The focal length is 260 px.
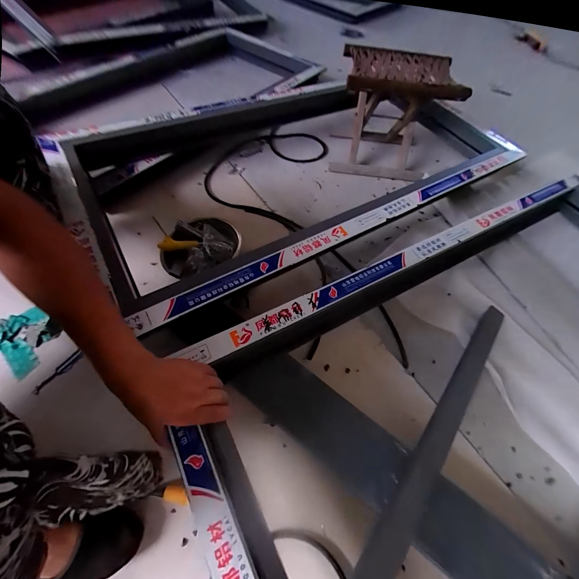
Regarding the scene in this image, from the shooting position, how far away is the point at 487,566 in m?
0.353

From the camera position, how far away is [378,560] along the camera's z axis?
0.298 meters

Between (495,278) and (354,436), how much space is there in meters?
0.557

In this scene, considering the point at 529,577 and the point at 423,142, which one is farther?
the point at 423,142

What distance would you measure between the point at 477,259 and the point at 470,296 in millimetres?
130

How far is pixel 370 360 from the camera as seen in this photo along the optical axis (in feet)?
1.813

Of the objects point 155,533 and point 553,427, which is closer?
point 155,533

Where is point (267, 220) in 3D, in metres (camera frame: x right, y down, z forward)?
(-0.064, -0.197, 0.752)

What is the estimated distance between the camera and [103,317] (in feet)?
1.009

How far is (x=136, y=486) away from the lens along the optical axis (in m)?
0.285

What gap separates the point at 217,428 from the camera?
356 millimetres

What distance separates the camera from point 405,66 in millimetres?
752

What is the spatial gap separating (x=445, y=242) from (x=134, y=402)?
0.633 metres

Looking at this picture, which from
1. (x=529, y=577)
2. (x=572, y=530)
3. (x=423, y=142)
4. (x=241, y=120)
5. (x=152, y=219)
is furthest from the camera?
(x=423, y=142)

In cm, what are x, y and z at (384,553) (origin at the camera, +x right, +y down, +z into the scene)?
(10.9, 30.1, 29.9)

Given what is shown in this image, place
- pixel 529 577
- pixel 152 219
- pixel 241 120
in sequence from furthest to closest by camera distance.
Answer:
1. pixel 241 120
2. pixel 152 219
3. pixel 529 577

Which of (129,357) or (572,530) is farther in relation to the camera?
(572,530)

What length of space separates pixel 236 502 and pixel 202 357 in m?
0.188

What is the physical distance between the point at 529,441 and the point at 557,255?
55.2cm

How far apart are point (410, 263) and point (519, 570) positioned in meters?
0.468

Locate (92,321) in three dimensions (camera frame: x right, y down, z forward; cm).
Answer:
(-22.5, 3.7, 30.0)

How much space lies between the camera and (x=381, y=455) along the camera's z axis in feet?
1.369

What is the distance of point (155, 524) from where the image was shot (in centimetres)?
39.6
